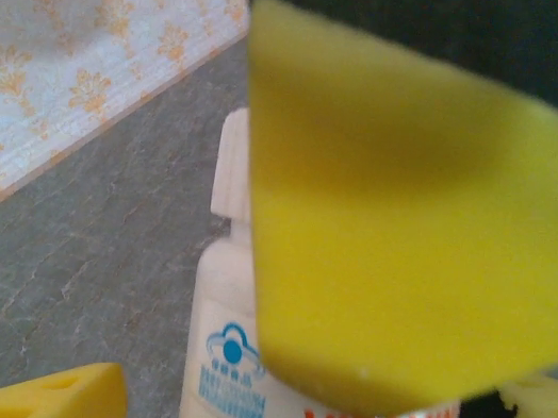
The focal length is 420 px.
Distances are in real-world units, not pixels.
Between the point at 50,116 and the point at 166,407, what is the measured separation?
13.92 inches

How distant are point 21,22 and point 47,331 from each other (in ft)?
0.986

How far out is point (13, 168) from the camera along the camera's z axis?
445 mm

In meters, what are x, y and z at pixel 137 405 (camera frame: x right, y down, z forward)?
(-0.090, 0.126, 0.261)

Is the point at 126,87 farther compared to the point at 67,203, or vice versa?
the point at 126,87

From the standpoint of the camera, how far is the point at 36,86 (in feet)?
1.449

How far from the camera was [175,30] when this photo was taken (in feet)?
1.876

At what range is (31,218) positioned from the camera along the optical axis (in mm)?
400

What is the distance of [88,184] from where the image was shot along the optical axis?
429 millimetres

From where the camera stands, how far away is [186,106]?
0.524 meters

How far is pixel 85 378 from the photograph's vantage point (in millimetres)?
79

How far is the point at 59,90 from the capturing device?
0.463 metres

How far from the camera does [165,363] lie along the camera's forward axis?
0.921 ft

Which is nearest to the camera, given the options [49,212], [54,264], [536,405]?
[536,405]

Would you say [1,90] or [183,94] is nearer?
[1,90]

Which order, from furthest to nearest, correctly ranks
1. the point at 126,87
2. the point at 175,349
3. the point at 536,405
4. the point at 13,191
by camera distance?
the point at 126,87 → the point at 13,191 → the point at 175,349 → the point at 536,405

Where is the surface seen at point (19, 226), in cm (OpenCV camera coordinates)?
(-24.4, 1.6, 39.4)

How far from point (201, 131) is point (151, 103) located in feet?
0.334

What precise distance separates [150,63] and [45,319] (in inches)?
14.37

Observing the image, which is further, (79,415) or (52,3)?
(52,3)

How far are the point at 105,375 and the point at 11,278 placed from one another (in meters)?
0.326

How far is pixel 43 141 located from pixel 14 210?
91mm

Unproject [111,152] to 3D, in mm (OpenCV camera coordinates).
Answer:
(-185, -62, 467)
